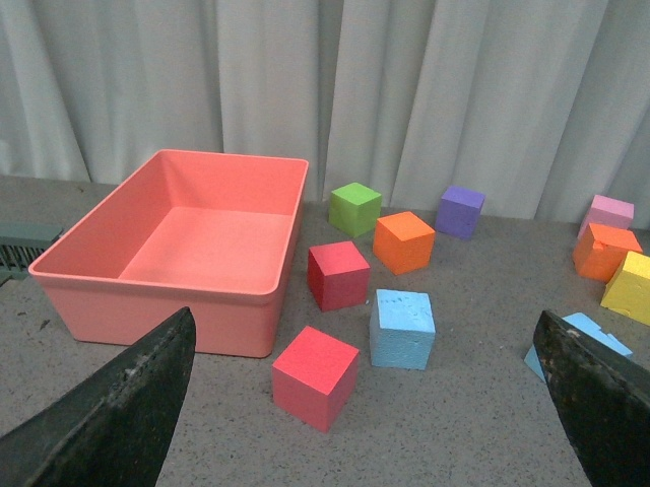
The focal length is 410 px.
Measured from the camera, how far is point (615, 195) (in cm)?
70.5

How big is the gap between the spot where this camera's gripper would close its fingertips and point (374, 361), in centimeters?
34.8

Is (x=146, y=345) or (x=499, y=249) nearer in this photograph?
(x=146, y=345)

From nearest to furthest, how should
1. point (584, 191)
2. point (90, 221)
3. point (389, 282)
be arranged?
point (90, 221), point (389, 282), point (584, 191)

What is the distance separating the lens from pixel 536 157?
664 mm

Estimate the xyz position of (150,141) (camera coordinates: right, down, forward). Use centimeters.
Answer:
(-30.4, -18.9, 70.7)

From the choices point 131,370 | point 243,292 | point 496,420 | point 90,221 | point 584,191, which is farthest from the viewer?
point 584,191

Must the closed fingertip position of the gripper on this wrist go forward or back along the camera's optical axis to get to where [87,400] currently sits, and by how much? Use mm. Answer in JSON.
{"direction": "back", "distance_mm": 35}

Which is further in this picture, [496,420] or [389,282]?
[389,282]

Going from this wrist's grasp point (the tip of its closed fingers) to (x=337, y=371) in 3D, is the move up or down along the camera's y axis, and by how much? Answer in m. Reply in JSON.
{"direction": "down", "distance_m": 0.087}

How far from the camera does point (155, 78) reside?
0.628 m

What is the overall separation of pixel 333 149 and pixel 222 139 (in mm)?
191

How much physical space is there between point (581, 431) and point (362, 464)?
0.990ft

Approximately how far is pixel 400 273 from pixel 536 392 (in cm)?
22.5

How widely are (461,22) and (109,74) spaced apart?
54.9 centimetres

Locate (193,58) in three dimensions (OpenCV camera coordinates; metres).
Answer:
(-0.203, -0.296, 0.622)

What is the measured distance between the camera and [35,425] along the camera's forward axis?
6.2 centimetres

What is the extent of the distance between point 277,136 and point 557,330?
24.89 inches

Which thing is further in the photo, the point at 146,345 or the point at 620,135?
the point at 620,135

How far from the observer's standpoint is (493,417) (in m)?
0.392

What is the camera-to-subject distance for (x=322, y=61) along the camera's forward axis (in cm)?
62.1

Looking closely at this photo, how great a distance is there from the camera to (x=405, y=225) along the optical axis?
57.4cm

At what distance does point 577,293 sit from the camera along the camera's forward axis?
0.565 m

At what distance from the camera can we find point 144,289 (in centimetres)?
36.2

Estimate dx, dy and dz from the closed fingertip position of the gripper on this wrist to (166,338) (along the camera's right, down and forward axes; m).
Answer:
(-0.043, 0.000, -0.018)

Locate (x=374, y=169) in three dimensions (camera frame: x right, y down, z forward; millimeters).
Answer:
(88, -140, 714)

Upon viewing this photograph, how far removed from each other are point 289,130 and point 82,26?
0.349 m
